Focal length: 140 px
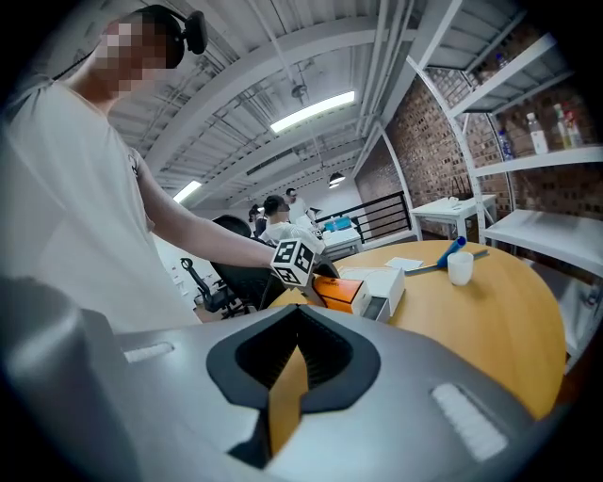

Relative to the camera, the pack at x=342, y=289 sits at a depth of 25.7 cm.
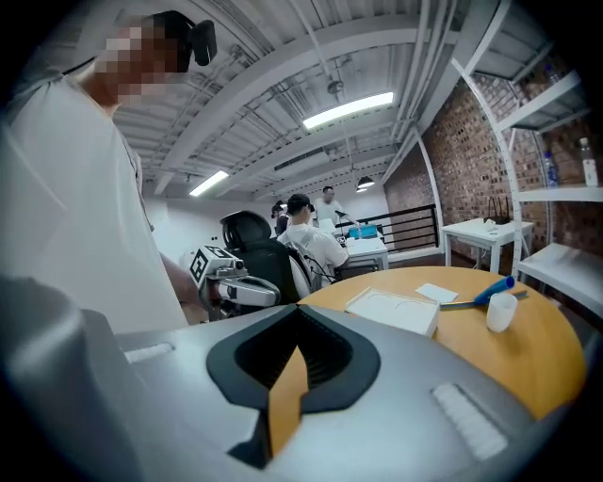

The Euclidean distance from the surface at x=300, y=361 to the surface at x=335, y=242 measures 82.9 cm.
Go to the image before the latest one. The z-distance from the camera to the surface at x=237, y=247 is 33.0 cm.
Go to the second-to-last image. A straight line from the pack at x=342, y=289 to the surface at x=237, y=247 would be 25.6 cm long.
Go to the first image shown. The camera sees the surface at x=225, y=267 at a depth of 88.2 cm.
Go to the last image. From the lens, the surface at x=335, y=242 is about 104.2 cm away.
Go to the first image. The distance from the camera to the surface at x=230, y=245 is 32.4 cm.
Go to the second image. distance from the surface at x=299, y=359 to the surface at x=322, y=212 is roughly 229.5 cm
